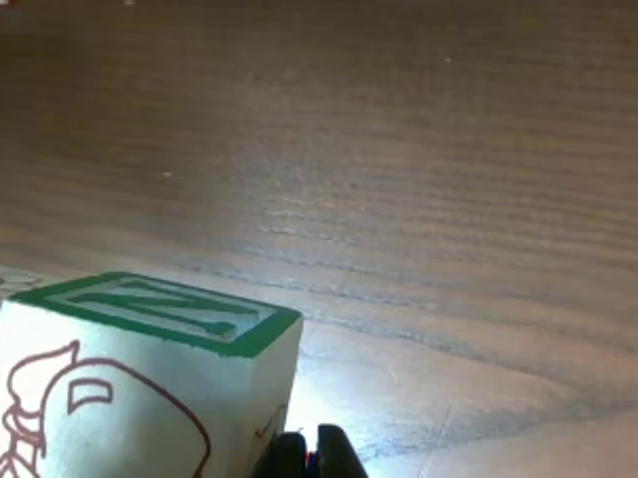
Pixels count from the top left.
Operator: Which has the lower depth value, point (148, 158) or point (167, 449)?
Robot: Point (167, 449).
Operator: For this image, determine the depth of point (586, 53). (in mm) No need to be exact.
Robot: 211mm.
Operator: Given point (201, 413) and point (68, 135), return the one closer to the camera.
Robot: Point (201, 413).
